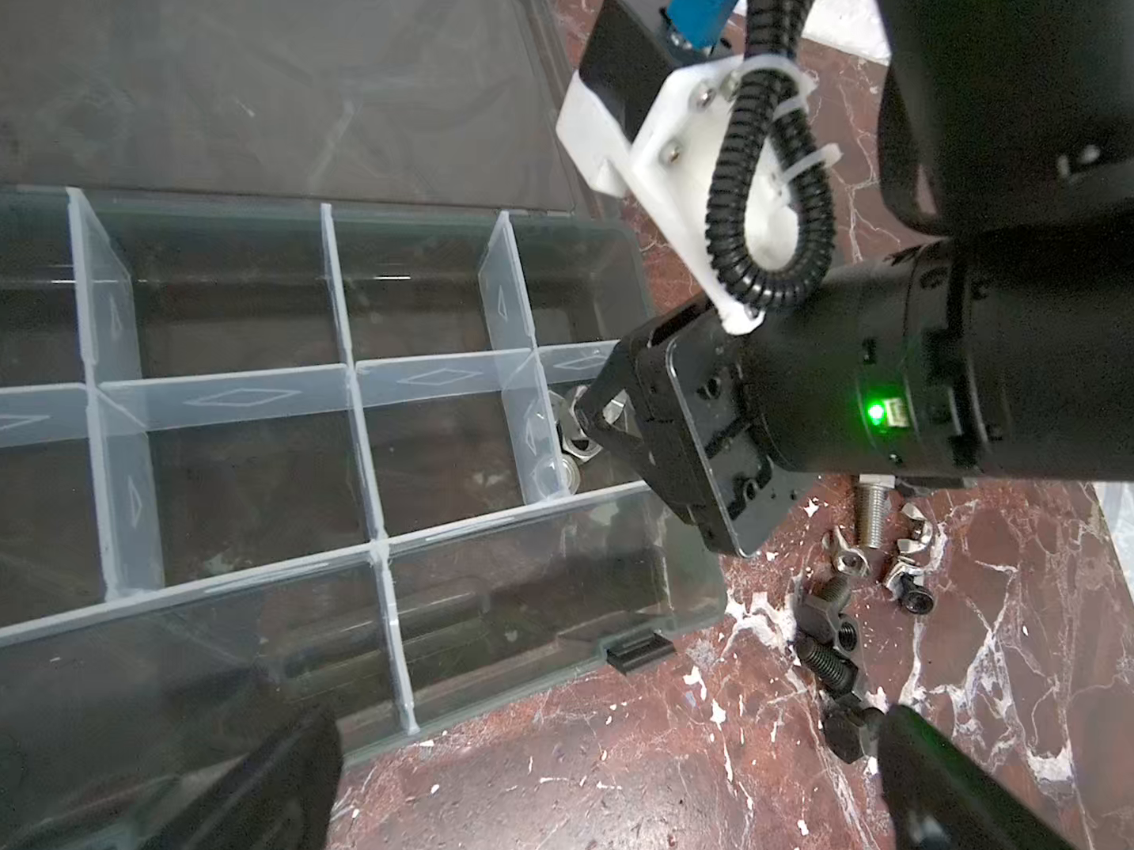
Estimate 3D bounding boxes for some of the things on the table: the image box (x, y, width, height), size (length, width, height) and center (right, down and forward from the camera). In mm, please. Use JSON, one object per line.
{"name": "black bolt", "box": [796, 636, 59, 59], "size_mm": [34, 14, 18], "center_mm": [154, 137, 311]}

